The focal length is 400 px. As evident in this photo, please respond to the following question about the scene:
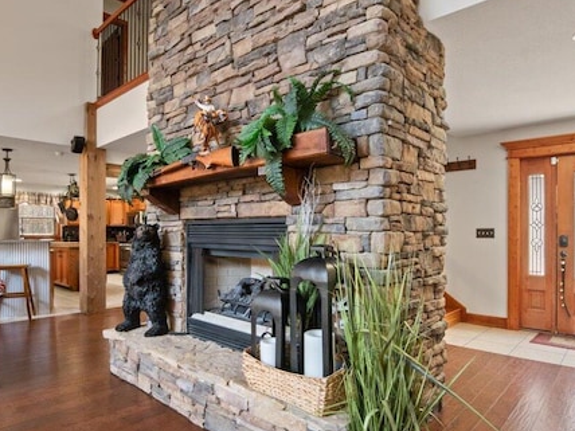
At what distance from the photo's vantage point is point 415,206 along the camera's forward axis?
232 cm

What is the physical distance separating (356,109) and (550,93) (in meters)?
2.38

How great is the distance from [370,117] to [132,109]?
131 inches

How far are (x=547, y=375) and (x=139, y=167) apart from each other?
3.45m

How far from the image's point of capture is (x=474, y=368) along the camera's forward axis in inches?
130

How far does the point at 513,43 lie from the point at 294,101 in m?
1.55

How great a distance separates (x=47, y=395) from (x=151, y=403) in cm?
73

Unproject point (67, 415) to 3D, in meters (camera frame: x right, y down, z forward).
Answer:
(-1.30, 1.18, 2.22)

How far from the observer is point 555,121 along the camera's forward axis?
14.6ft

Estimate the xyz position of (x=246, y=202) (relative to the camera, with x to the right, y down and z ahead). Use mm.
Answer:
(-279, -86, 2649)

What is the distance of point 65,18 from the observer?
4.90m

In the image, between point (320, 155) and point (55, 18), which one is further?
point (55, 18)

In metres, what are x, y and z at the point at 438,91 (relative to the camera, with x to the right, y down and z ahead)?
(0.93, -0.76, 2.65)

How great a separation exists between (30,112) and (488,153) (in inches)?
210

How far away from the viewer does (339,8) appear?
2213 mm

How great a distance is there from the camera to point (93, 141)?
5.04 meters

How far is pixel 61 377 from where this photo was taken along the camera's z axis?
281 cm

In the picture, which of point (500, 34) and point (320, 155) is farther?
point (500, 34)

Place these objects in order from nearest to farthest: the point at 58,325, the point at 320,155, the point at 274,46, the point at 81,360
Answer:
the point at 320,155
the point at 274,46
the point at 81,360
the point at 58,325

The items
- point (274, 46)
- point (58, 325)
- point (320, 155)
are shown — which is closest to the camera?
point (320, 155)

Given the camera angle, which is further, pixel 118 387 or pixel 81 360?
pixel 81 360

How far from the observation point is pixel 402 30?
2.22 meters

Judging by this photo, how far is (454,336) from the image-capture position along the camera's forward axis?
4.31m
